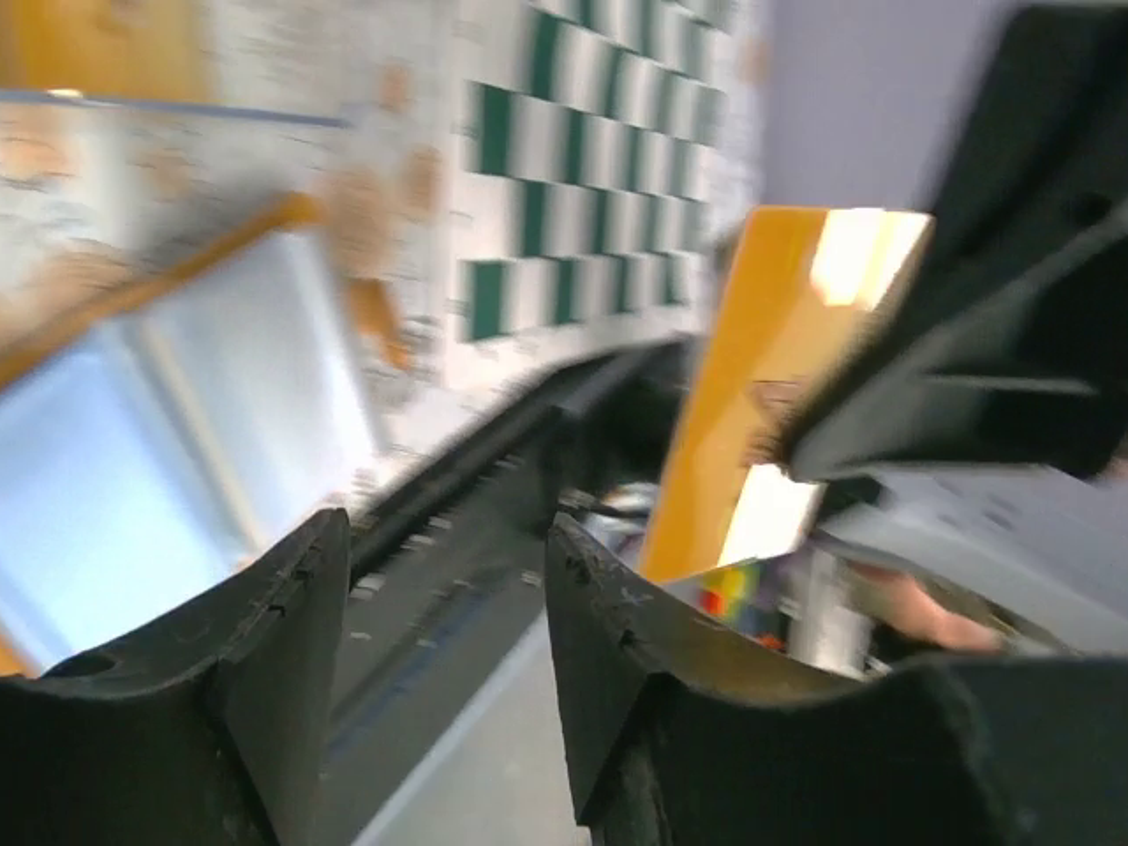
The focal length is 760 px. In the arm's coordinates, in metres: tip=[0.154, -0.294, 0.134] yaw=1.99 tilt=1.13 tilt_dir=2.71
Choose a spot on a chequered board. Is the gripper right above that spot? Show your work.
Chequered board: pixel (591, 97)
Where the gripper would land: (108, 448)
Error right in the image ≈ 0.283 m
Error up in the image ≈ 0.131 m
Image right, in the arm's axes = (cos(yaw), sin(yaw)) = (cos(1.99), sin(1.99)) = (-0.407, 0.913)
Image up, in the arm's axes = (-sin(yaw), cos(yaw)) = (-0.913, -0.407)
Move = error right * image right + error up * image up = 0.283 * (-0.407, 0.913) + 0.131 * (-0.913, -0.407) = (-0.235, 0.205) m
New position = tip + move = (0.154, -0.294) + (-0.235, 0.205) = (-0.081, -0.089) m
Distance to move = sqrt((-0.235)^2 + 0.205^2) = 0.312 m
Lined up (within 0.02 m)? 0.312 >= 0.02, so no
